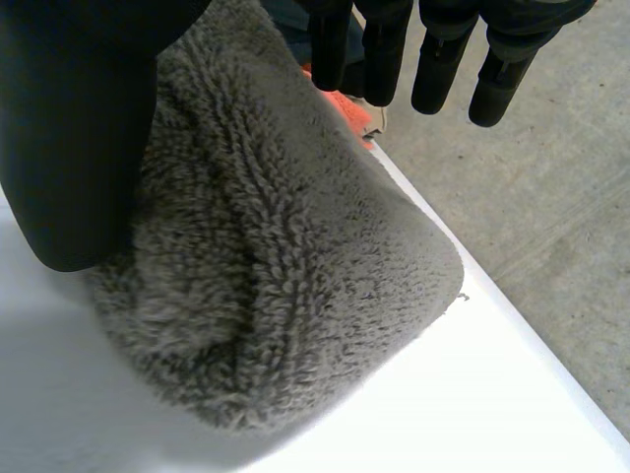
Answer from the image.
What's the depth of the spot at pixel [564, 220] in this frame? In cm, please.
59.7 centimeters
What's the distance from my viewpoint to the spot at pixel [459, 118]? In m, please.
0.731 meters
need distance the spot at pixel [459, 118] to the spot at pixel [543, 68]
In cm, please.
15.3 centimeters
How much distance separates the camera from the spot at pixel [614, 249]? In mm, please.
553 millimeters
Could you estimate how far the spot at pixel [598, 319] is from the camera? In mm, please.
550 millimeters
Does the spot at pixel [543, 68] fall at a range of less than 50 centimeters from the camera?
no
